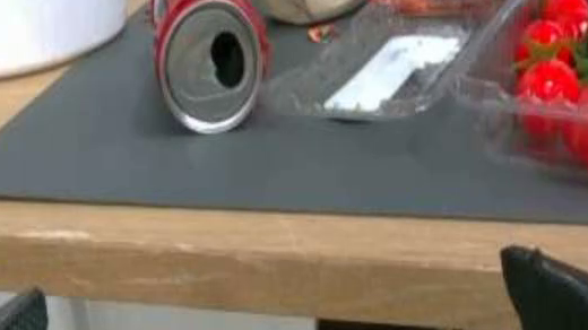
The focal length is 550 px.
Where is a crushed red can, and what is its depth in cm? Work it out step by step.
Location: (212, 48)
Edges: (154, 46), (266, 36)
Span in pixels = sqrt((266 - 154)^2 + (46 - 36)^2) = 112 px
Physical span ≈ 5.8 cm
Depth = focal length * physical span / span in pixels = 550 * 5.8 / 112 = 28.5 cm
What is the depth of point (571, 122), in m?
0.218
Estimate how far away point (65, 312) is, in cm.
109.3
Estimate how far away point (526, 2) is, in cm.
33.5
